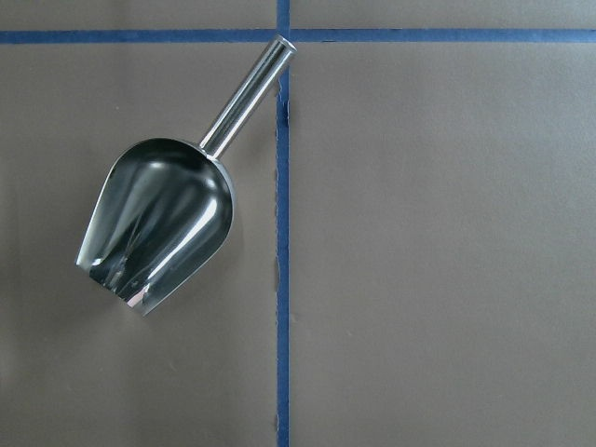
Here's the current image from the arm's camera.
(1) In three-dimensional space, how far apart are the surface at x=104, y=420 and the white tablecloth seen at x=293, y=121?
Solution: I don't see a white tablecloth.
(2) Depth estimate for the surface at x=48, y=372, please.
Solution: 36.7 cm.
(3) How far does the surface at x=331, y=198 lie from the point of view of this shot?
Solution: 35.3 cm.
